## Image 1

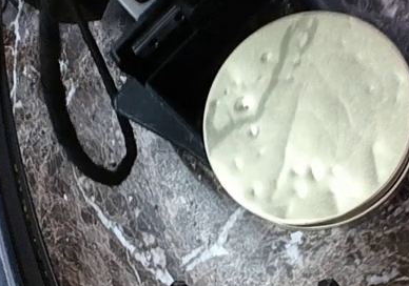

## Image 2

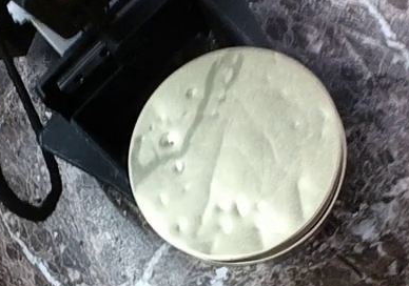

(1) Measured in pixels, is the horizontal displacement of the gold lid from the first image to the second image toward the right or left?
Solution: left
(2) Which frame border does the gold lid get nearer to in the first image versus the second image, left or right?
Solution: right
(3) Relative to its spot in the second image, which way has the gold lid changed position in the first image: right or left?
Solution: right
